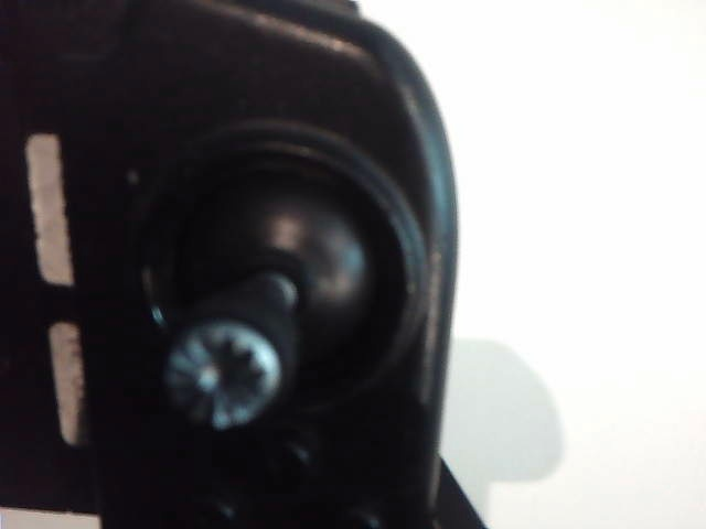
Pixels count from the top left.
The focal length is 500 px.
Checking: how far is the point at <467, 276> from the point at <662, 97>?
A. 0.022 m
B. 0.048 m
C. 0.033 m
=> B
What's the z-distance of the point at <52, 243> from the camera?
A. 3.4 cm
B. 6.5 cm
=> B
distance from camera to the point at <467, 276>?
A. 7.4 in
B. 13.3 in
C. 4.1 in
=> C
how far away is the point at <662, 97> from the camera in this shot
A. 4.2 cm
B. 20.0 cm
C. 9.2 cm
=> C
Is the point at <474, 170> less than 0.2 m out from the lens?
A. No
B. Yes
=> B
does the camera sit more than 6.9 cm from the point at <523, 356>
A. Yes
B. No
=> A
